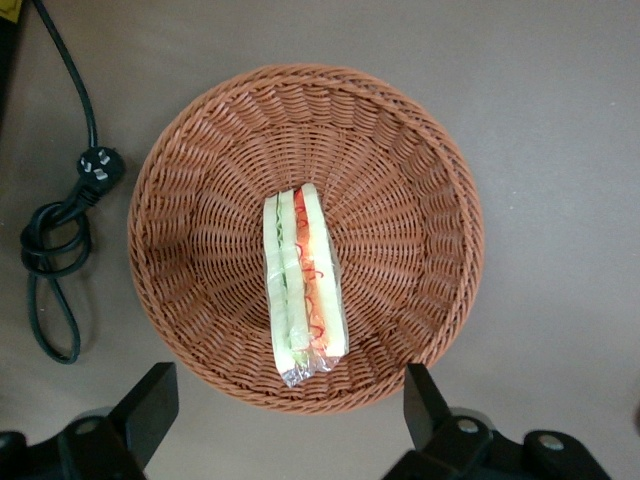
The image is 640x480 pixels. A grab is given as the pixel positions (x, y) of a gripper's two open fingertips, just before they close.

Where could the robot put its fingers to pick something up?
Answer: [[30, 193], [106, 230]]

